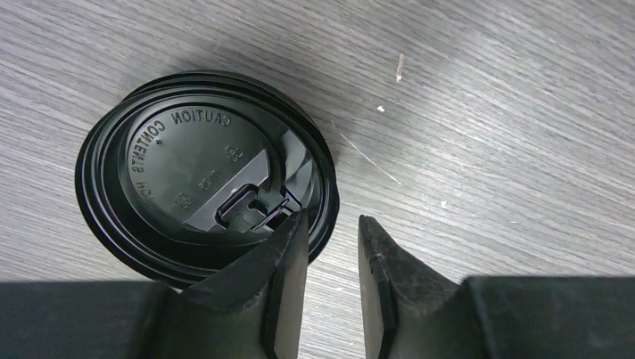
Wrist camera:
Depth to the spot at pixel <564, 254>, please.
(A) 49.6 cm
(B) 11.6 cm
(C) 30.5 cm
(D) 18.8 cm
D
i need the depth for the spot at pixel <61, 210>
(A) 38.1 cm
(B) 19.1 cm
B
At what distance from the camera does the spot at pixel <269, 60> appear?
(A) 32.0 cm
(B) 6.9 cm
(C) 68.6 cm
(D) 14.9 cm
D
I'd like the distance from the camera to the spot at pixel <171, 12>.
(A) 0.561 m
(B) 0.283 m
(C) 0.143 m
C
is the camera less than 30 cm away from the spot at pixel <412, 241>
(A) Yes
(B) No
A
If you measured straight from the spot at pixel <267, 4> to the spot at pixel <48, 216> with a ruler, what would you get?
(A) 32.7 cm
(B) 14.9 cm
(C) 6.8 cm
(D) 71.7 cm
B
